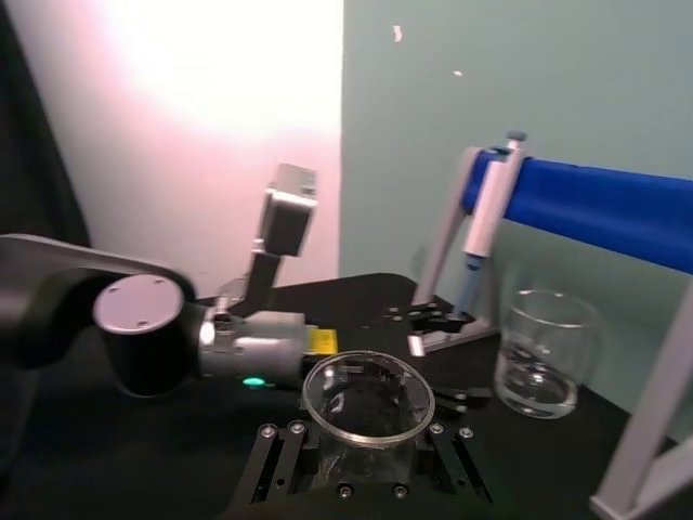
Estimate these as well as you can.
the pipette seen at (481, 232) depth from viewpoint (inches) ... 18.2
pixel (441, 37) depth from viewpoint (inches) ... 26.7
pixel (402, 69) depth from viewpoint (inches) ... 30.9
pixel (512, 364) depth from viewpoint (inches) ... 18.2
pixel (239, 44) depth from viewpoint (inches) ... 34.9
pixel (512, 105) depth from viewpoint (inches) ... 22.5
